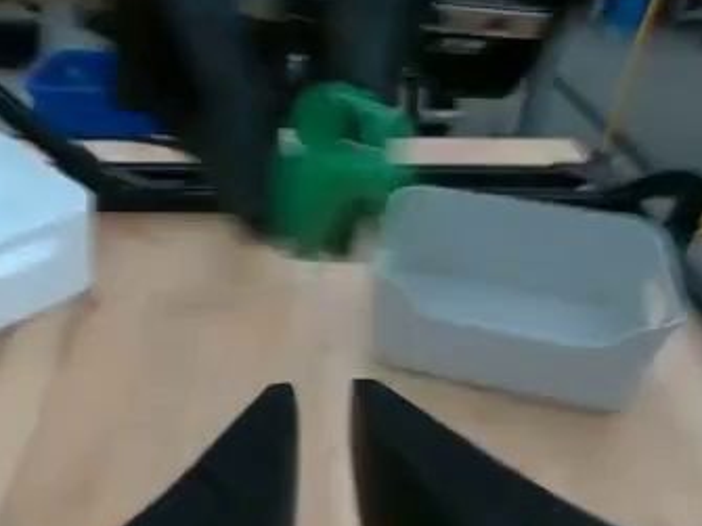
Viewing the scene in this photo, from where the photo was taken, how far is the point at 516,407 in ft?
1.55

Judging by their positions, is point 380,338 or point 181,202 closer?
point 380,338

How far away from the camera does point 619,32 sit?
443.8 centimetres

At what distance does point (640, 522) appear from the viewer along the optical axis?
1.329ft

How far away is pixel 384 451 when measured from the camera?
84 mm

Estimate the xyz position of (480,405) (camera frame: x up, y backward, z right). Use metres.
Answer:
(-0.097, -0.473, 0.086)

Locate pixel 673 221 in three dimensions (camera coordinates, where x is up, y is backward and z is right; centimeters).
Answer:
(4.0, -72.0, 31.2)

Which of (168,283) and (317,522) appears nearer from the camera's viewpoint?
(317,522)

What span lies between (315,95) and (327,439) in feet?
1.07

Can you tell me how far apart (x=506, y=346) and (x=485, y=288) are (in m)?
0.13

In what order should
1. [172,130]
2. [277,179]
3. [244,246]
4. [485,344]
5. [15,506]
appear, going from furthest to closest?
[244,246], [485,344], [15,506], [172,130], [277,179]

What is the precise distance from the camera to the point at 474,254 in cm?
57.0

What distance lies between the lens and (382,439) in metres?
0.09

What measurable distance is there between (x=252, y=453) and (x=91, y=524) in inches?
13.37

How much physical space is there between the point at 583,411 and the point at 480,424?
7.2cm

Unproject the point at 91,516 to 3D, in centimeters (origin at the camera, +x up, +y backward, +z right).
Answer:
(-14.5, -36.6, -14.8)

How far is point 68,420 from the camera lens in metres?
0.42

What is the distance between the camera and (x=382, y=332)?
48.3 centimetres

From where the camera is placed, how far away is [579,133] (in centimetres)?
316.3

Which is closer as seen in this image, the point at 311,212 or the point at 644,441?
the point at 311,212

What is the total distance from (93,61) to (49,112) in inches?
18.20

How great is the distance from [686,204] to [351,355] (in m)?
0.40

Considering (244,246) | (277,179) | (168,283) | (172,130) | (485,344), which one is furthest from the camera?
(244,246)
